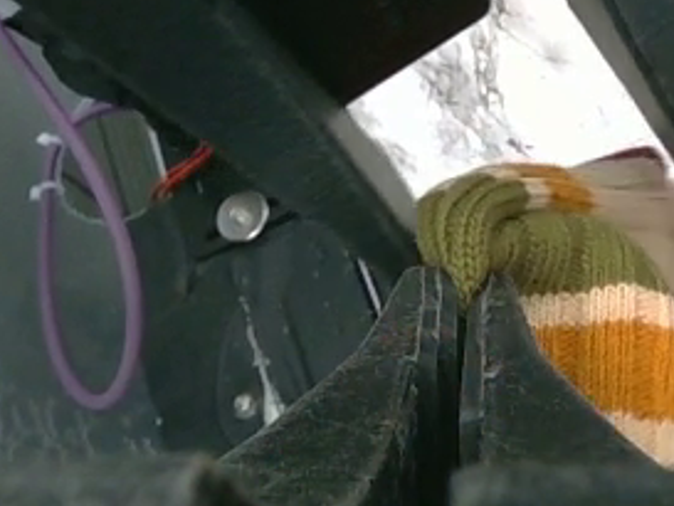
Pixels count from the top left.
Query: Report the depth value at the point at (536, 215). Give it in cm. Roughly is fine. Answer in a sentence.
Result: Relative to the camera, the point at (536, 215) sits at a depth of 15 cm.
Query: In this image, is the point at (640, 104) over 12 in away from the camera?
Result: No.
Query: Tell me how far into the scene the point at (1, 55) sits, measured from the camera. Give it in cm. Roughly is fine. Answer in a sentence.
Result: The distance between the lens and the point at (1, 55) is 67 cm.
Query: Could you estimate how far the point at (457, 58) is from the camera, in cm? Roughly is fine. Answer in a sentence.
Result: The range from the camera to the point at (457, 58) is 52 cm.
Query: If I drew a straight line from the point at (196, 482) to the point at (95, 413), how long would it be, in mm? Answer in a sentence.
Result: The actual distance between the point at (196, 482) and the point at (95, 413) is close to 521 mm.
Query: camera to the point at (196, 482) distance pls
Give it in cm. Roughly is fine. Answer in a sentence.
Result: The range from the camera to the point at (196, 482) is 4 cm.
